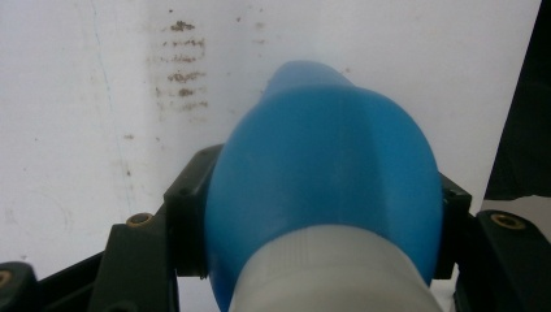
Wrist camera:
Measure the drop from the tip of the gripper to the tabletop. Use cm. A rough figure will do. about 11 cm
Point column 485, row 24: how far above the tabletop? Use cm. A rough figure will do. about 0 cm
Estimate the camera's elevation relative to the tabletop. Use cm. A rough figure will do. about 21 cm
